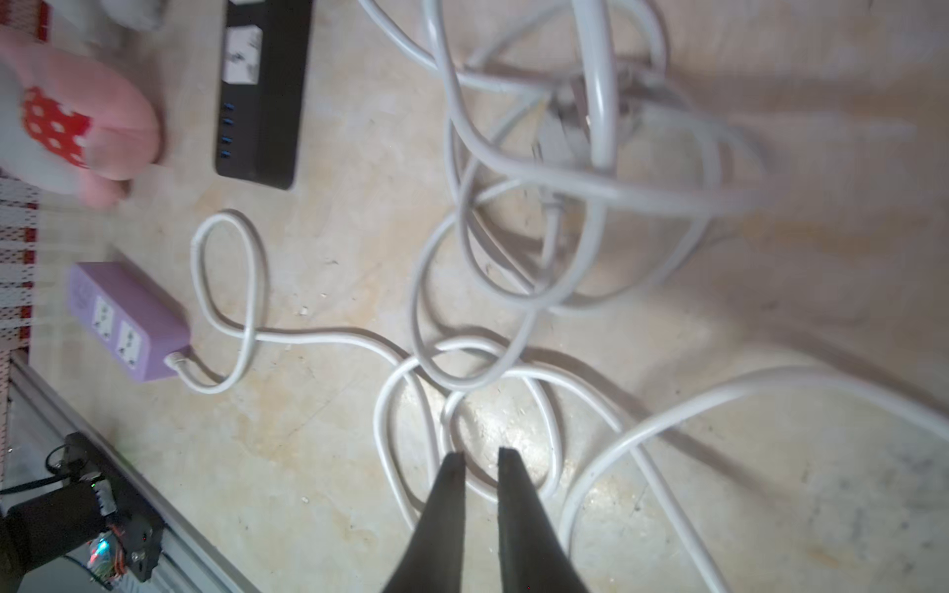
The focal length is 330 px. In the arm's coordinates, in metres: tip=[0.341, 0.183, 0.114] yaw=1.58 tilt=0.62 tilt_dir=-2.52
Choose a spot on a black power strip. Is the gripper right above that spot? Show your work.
Black power strip: at (268, 25)
Spot straight below the gripper: (546, 394)
Error right in the picture ≈ -0.179 m
Error up in the picture ≈ 0.219 m
Picture right, in the arm's axes = (cos(yaw), sin(yaw)) = (cos(1.58), sin(1.58)) = (-0.009, 1.000)
Picture up, in the arm's axes = (-sin(yaw), cos(yaw)) = (-1.000, -0.009)
Move = error right × picture right + error up × picture up = -0.179 × (-0.009, 1.000) + 0.219 × (-1.000, -0.009) = (-0.217, -0.181) m
Target = tip + move = (0.341, 0.183) + (-0.217, -0.181) = (0.124, 0.002) m
Length of the move = √((-0.217)² + (-0.181)²) = 0.283 m
Lined up (within 0.02 m)? 0.283 ≥ 0.02, so no
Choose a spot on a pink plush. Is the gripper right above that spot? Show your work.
Pink plush: at (84, 85)
Spot straight below the gripper: (546, 394)
Error right in the picture ≈ -0.370 m
Error up in the picture ≈ 0.210 m
Picture right, in the arm's axes = (cos(yaw), sin(yaw)) = (cos(1.58), sin(1.58)) = (-0.009, 1.000)
Picture up, in the arm's axes = (-sin(yaw), cos(yaw)) = (-1.000, -0.009)
Move = error right × picture right + error up × picture up = -0.370 × (-0.009, 1.000) + 0.210 × (-1.000, -0.009) = (-0.207, -0.372) m
Target = tip + move = (0.341, 0.183) + (-0.207, -0.372) = (0.134, -0.189) m
Length of the move = √((-0.207)² + (-0.372)²) = 0.426 m
Lined up (within 0.02 m)? 0.426 ≥ 0.02, so no
